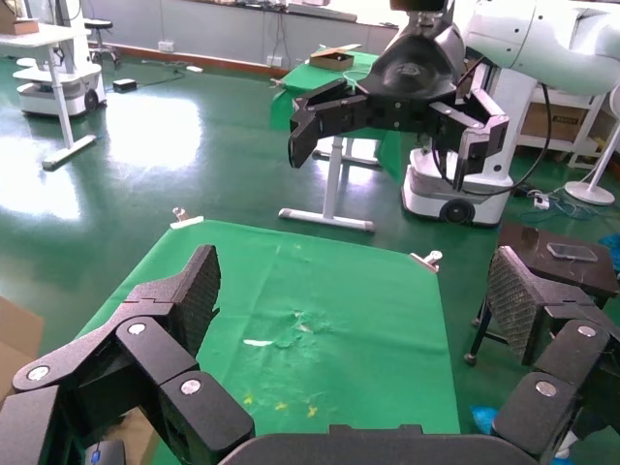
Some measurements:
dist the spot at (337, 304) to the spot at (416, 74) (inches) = 18.8
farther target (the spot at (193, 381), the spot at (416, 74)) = spot at (416, 74)
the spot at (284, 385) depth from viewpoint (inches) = 23.2
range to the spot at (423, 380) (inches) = 23.7
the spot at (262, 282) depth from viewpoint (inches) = 30.7
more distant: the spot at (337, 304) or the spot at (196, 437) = spot at (337, 304)
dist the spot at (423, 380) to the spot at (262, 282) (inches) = 13.1
